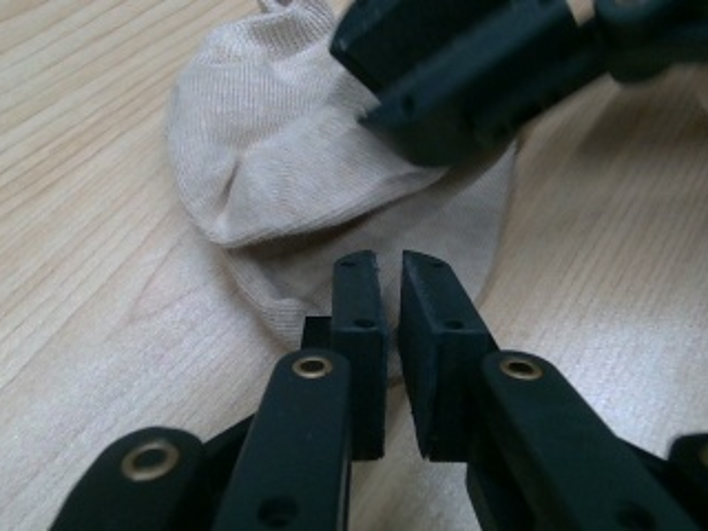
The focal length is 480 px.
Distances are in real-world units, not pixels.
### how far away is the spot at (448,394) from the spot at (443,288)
Around 1.9 centimetres, point to point.

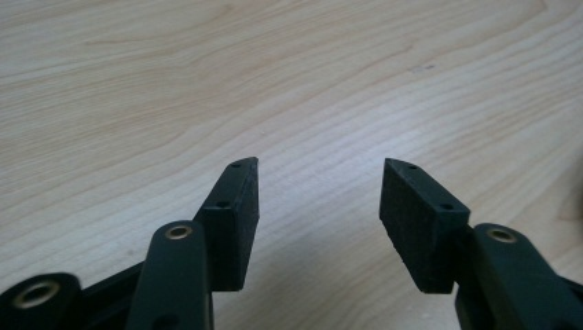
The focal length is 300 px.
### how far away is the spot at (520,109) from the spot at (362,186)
Around 11.5 centimetres, point to point.

